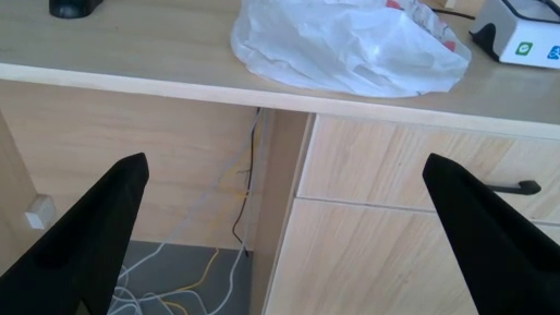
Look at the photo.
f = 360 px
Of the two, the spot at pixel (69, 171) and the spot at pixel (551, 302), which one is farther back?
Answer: spot at pixel (69, 171)
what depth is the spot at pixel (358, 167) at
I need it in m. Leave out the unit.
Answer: 0.432
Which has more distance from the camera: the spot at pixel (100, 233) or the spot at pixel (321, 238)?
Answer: spot at pixel (321, 238)
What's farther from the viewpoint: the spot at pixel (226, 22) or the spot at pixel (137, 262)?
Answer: spot at pixel (137, 262)
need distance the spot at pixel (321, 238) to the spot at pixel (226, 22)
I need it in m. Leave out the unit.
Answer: 0.338
